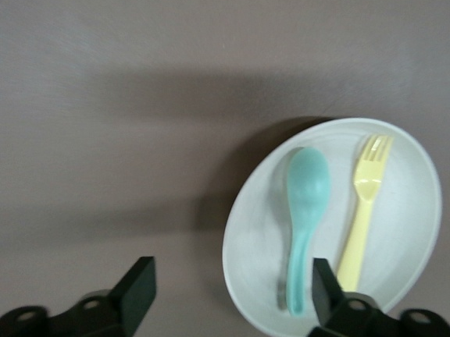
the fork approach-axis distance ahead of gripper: 9.4 centimeters
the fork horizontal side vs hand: Right
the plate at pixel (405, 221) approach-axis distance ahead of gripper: 12.0 centimeters
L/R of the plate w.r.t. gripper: Right
